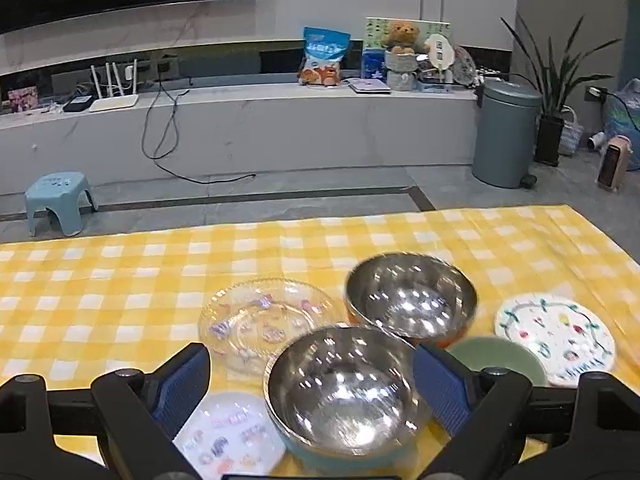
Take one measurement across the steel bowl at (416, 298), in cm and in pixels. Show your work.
True span: about 12.8 cm
Edges: (350, 273), (473, 319)
Apparent span = sqrt((473 - 350)^2 + (319 - 273)^2) = 131 px
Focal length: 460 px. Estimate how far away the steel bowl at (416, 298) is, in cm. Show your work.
Distance from the camera = focal length * true span / apparent span = 460 * 12.8 / 131 = 44.9 cm
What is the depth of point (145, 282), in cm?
58.8
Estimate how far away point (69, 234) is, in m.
1.45
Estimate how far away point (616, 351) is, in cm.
42.5
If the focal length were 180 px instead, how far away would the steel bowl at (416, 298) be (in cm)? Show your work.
Distance from the camera = focal length * true span / apparent span = 180 * 12.8 / 131 = 17.6 cm
